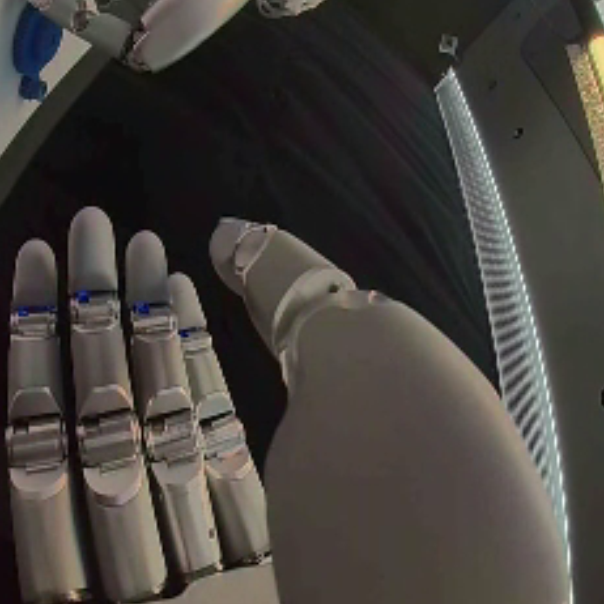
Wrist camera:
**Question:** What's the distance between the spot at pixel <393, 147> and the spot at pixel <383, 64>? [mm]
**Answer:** In the real scene, the spot at pixel <393, 147> and the spot at pixel <383, 64> are separated by 817 mm, point to point.

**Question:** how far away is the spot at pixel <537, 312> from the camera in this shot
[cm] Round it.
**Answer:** From the lens, the spot at pixel <537, 312> is about 190 cm away.

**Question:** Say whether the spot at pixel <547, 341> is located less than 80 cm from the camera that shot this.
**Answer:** No

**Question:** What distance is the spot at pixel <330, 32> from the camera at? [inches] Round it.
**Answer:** The spot at pixel <330, 32> appears at a camera distance of 78 in.

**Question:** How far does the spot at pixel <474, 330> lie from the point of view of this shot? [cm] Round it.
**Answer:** The spot at pixel <474, 330> lies at roughly 198 cm from the camera.

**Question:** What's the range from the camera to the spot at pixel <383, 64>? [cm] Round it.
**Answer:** Measured from the camera, the spot at pixel <383, 64> is 239 cm away.

